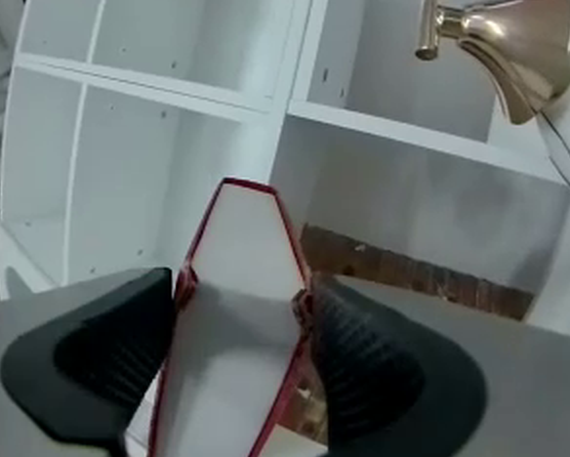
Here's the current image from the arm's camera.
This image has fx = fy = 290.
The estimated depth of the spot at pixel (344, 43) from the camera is 0.331m.
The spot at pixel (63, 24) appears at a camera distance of 0.461m.
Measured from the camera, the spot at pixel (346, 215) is 1.089m away.
